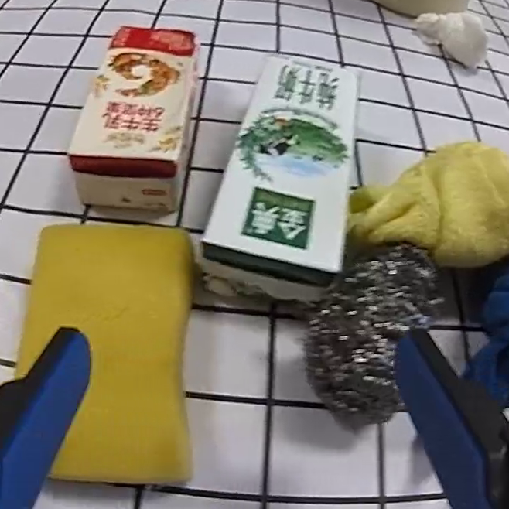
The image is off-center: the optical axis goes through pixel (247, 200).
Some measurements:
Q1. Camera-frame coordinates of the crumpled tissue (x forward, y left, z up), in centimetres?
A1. [33.0, -17.3, 13.5]

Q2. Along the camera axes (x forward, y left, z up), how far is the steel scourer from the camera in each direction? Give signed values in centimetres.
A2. [15.6, -4.6, -4.1]

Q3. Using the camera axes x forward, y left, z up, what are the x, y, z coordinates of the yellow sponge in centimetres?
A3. [15.9, 4.4, -5.0]

